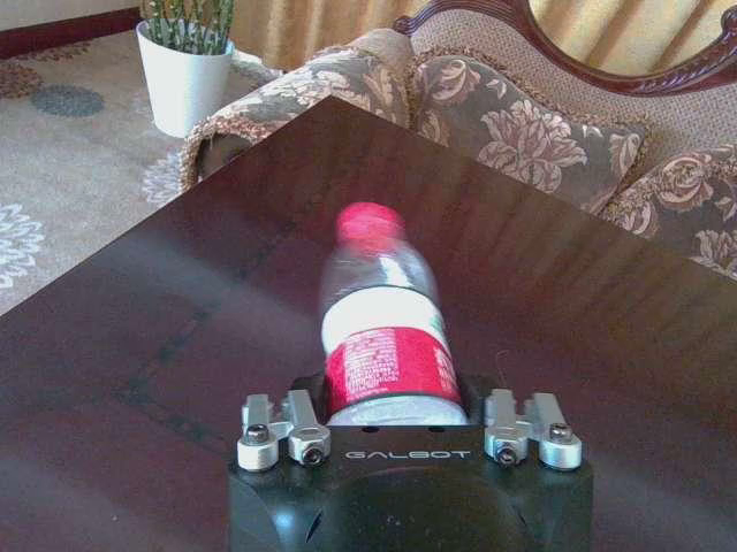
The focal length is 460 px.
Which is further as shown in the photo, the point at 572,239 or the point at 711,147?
the point at 711,147

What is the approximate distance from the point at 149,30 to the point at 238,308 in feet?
5.783

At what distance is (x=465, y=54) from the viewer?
4.160 feet

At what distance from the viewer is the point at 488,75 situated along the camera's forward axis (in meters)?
1.262

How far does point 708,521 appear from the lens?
0.816 feet

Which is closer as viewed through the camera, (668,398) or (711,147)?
(668,398)

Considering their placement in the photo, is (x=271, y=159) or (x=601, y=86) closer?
(x=271, y=159)

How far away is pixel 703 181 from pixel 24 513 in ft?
4.868

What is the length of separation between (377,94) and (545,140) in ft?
1.655

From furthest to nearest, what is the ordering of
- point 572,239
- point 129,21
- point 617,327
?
point 129,21 → point 572,239 → point 617,327

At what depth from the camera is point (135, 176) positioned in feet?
5.140

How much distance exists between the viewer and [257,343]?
24.7 centimetres

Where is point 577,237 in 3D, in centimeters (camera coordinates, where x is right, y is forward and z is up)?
(19.2, 42.0, 4.1)

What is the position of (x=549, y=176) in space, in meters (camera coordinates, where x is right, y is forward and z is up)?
(0.518, 1.306, 0.304)

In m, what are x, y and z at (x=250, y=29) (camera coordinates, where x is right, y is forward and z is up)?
(-0.586, 2.208, 1.237)

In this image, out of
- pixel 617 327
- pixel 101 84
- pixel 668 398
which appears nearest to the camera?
pixel 668 398

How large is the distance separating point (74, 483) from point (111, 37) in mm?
2670

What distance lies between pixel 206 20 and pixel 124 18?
3.275 ft

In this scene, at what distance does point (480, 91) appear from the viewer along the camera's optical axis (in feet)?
4.131

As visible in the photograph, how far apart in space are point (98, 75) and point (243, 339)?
2.232 metres

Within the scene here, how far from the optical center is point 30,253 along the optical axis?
1230 mm

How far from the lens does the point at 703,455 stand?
27.9cm

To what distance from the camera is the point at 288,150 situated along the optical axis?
1.280ft
